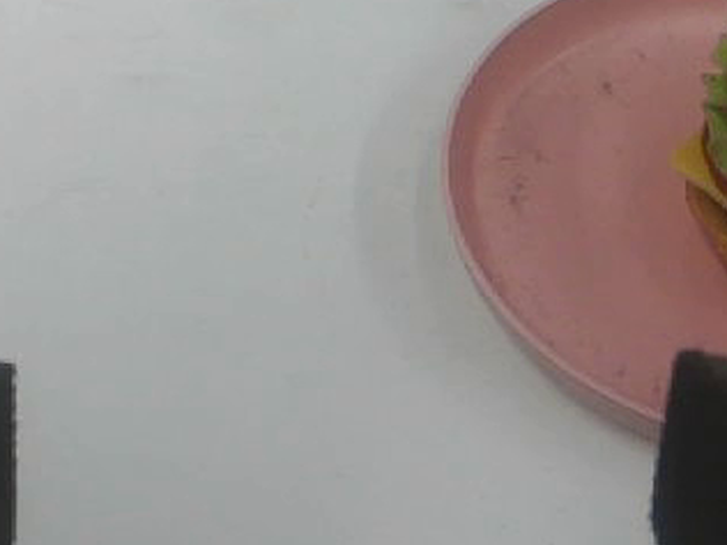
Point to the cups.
Can't see any cups.
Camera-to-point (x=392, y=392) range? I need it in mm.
389
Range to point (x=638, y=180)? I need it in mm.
424
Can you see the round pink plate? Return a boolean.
True
